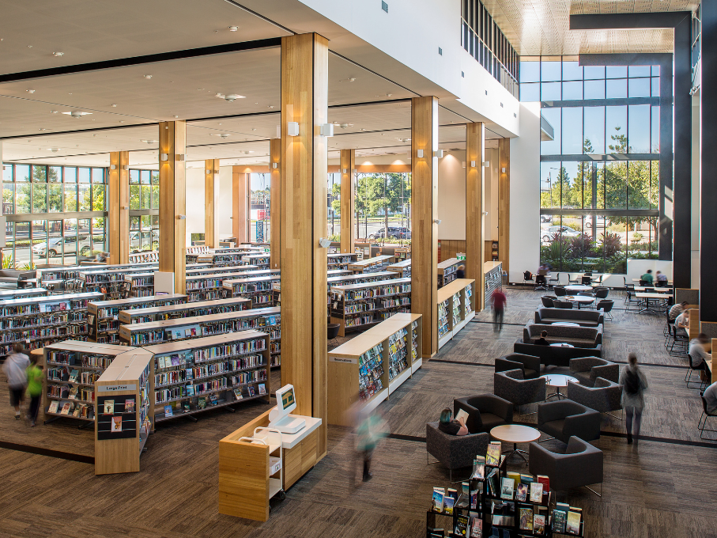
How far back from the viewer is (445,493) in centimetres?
595

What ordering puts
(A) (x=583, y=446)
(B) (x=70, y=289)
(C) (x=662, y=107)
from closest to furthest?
(A) (x=583, y=446)
(B) (x=70, y=289)
(C) (x=662, y=107)

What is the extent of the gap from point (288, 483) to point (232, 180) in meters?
31.2

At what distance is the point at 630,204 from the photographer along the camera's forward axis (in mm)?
24040

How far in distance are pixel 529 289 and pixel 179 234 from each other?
14269 mm

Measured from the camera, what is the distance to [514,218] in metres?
25.2

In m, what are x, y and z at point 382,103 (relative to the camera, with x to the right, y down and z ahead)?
(0.57, -3.91, 14.38)

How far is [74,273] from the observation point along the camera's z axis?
19.9m

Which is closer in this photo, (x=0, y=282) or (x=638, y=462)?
(x=638, y=462)

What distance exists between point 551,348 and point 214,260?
56.3 ft

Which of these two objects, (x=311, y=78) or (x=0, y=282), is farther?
(x=0, y=282)

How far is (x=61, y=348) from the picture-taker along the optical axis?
9748mm

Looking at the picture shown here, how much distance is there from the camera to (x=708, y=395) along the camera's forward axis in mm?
8847

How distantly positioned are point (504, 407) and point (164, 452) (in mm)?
4805

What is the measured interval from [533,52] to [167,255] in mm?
16423

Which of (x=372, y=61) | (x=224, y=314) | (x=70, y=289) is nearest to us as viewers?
(x=372, y=61)

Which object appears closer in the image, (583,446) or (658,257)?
(583,446)

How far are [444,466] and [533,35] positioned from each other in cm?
1800

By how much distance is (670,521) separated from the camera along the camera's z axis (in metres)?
6.41

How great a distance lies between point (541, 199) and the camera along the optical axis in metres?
25.3

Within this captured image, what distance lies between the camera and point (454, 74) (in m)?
13.5

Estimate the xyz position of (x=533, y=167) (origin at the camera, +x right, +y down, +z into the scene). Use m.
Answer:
(7.10, -4.12, 24.54)

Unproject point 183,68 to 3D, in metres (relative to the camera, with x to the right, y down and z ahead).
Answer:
(-2.92, -3.35, 10.29)
